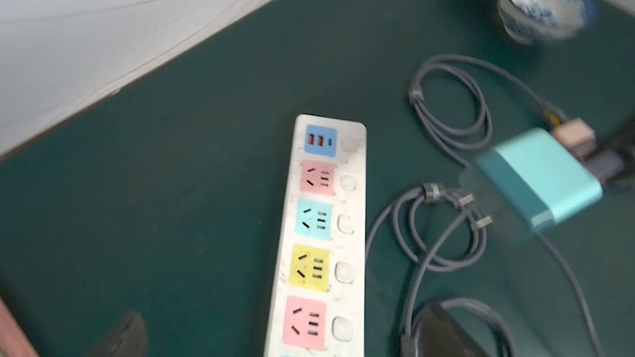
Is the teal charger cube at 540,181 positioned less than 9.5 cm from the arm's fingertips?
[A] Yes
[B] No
B
